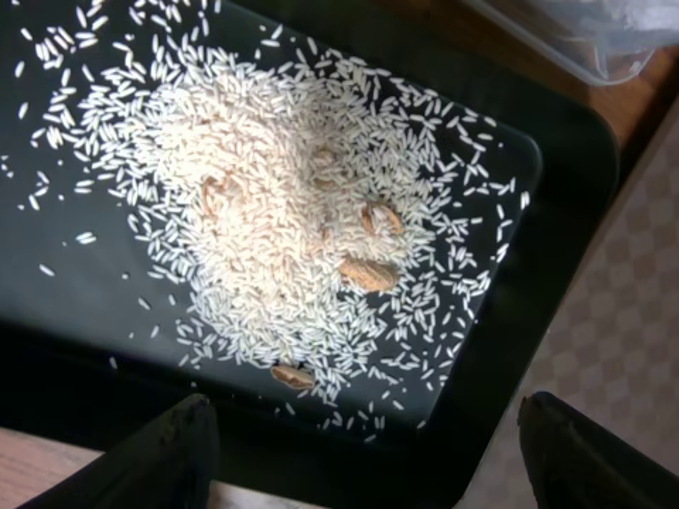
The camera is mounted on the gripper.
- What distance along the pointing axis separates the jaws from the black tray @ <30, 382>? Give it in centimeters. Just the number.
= 7.2
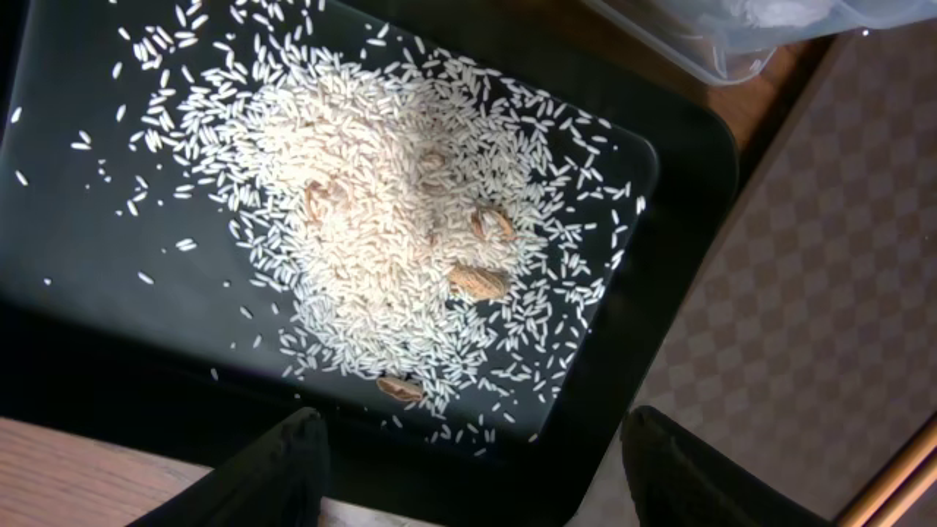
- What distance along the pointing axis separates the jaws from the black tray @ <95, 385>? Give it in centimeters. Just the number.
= 7.2
